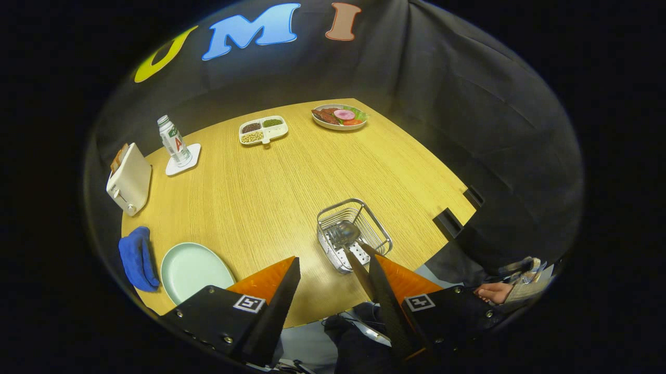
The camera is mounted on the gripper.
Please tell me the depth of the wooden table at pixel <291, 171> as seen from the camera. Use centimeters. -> Roughly 37.1 cm
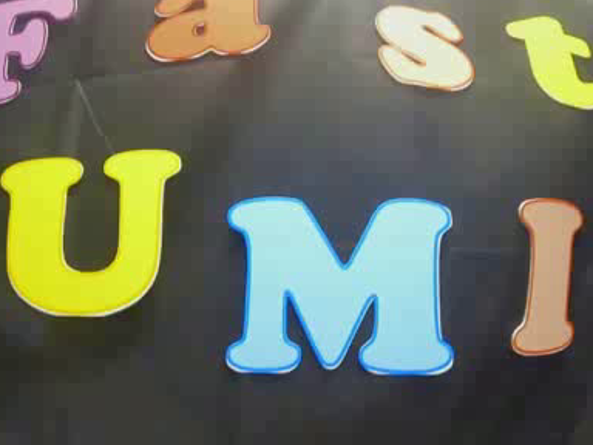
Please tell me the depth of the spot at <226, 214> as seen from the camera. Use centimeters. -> Roughly 74.3 cm
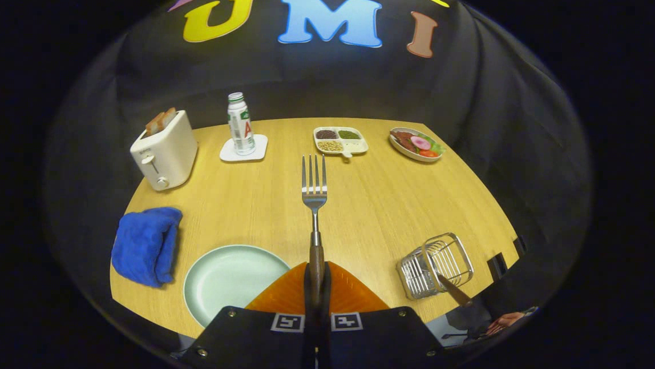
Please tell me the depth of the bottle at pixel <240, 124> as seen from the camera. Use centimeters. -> Roughly 39.6 cm
